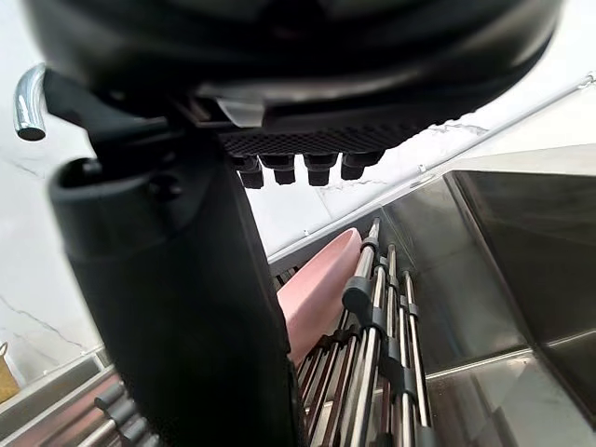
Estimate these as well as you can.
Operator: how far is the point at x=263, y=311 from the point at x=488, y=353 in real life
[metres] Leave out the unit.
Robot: 0.380
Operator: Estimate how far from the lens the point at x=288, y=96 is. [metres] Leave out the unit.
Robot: 0.059
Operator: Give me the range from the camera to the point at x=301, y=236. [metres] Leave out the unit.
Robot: 0.491
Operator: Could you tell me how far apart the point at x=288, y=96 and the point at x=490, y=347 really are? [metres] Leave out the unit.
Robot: 0.395
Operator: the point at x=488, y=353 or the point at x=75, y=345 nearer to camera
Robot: point at x=488, y=353
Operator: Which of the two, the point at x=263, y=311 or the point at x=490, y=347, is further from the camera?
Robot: point at x=490, y=347
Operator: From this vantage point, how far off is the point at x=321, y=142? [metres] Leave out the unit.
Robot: 0.079
